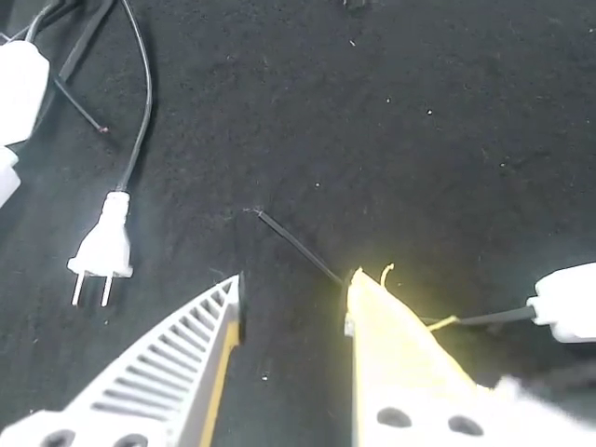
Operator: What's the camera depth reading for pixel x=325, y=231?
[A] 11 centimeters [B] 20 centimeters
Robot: B
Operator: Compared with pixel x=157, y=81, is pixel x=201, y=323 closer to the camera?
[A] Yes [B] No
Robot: A
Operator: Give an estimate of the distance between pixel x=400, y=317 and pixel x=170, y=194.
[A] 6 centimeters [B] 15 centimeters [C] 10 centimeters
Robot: B
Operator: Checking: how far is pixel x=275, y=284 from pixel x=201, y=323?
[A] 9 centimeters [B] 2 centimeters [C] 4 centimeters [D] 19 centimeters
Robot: A
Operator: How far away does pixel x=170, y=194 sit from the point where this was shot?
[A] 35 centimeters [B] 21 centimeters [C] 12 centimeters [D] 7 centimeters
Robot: B
